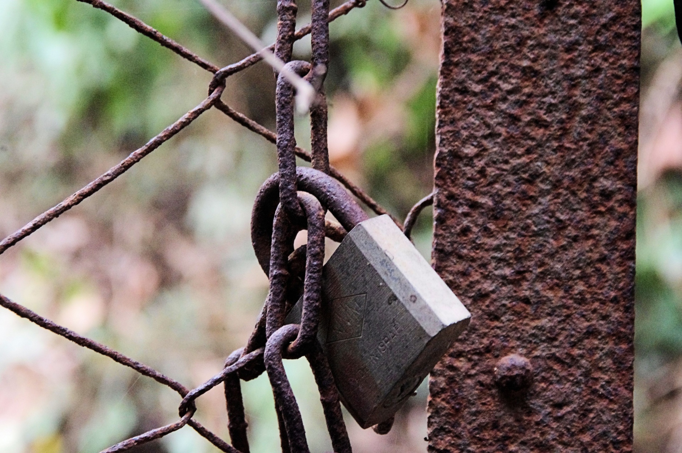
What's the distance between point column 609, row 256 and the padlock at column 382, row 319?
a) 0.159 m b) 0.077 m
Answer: b
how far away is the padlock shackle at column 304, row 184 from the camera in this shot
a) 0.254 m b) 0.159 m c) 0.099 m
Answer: a
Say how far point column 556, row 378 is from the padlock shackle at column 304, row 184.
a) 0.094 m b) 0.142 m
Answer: a
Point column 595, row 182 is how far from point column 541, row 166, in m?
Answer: 0.016 m
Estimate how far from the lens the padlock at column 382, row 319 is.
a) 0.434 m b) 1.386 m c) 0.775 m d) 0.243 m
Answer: d
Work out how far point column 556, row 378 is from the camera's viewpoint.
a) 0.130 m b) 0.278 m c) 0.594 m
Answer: b
